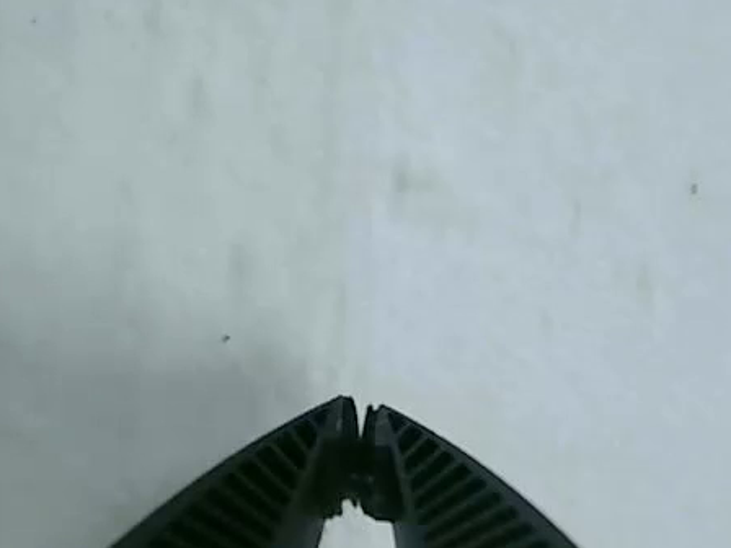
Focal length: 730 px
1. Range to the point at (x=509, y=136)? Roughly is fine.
The depth is 18 cm.
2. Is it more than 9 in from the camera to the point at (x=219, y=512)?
no
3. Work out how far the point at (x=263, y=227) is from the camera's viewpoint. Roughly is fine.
It's 15 cm away.
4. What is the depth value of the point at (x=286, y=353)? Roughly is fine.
The point at (x=286, y=353) sits about 15 cm away.
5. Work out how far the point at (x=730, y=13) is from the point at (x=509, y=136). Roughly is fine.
Roughly 8 cm in a straight line.
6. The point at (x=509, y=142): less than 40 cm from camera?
yes
